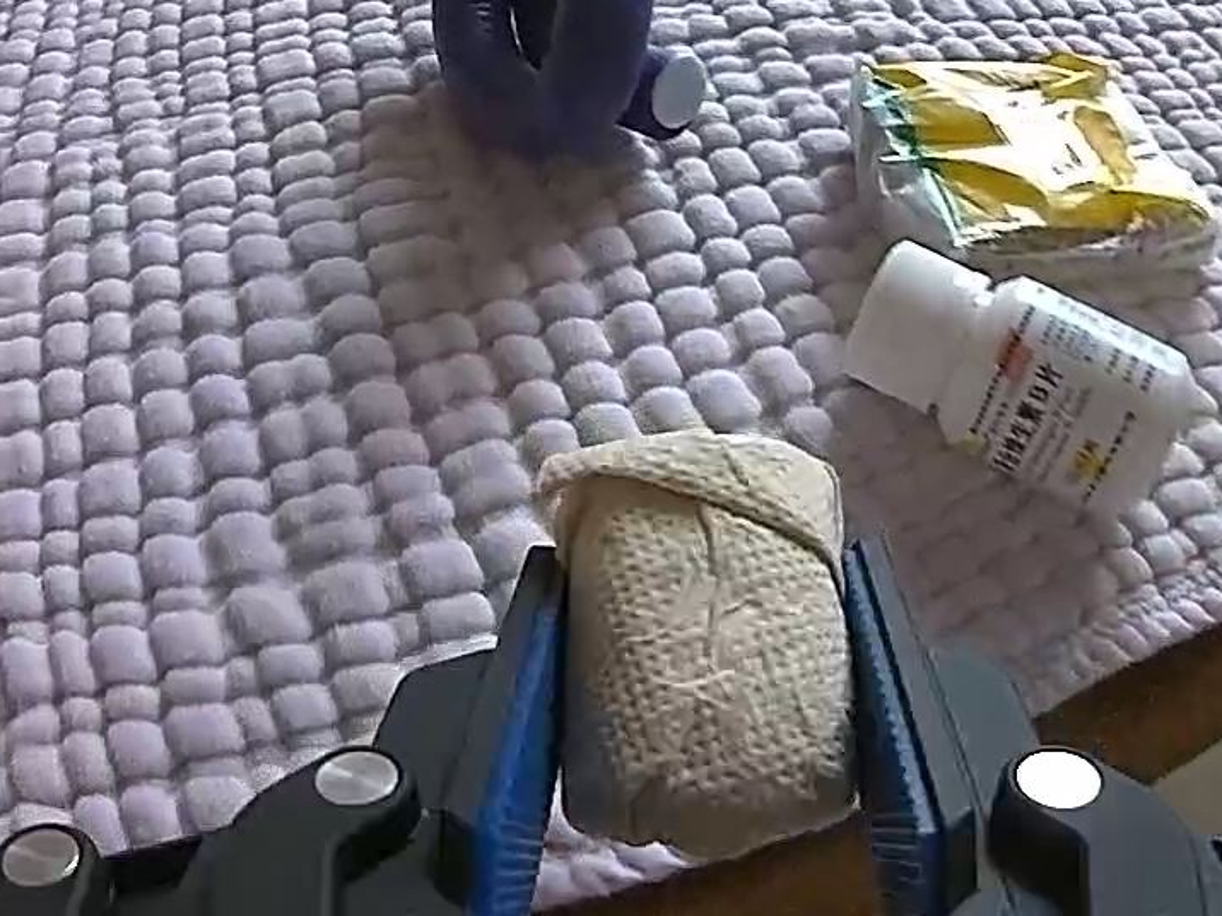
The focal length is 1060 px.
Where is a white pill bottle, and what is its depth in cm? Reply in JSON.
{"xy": [1063, 397], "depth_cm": 15.0}
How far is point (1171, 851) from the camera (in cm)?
6.5
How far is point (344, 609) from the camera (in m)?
0.144
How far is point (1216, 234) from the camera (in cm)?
19.7
